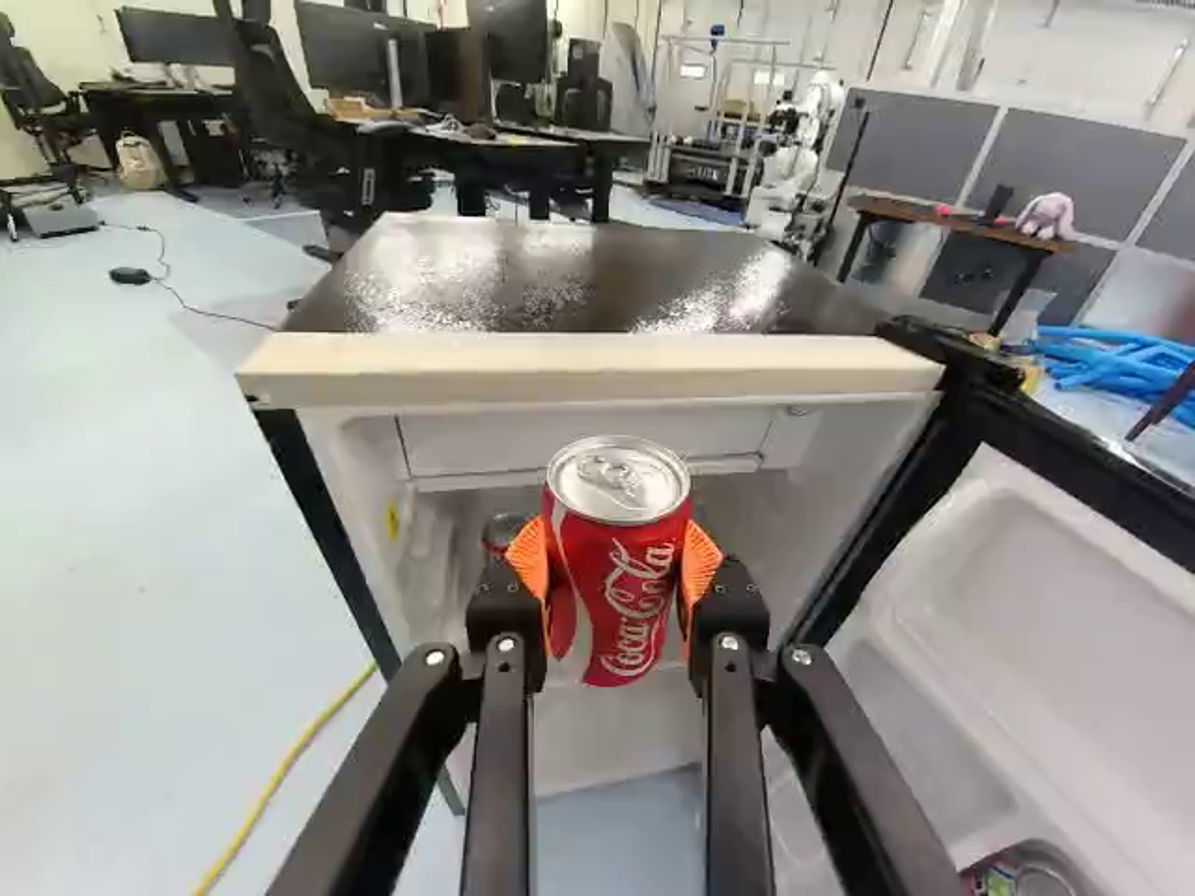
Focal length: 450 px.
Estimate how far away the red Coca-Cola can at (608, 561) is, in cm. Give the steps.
Physical size ≈ 4.4 cm
Edges: (551, 561), (678, 561)
Apparent size = 678 - 551 = 127 px
Distance from the camera = focal length * physical size / apparent size = 450 * 4.4 / 127 = 15.6 cm
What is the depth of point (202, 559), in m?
1.045
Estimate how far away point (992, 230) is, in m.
2.219
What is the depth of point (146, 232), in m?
3.054
